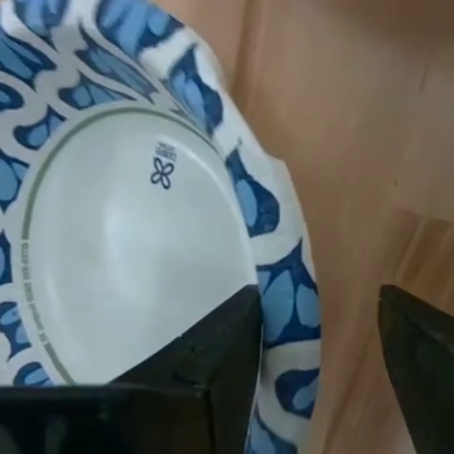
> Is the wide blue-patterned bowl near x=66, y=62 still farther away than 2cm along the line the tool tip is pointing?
Yes.
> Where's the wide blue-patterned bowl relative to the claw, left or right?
left
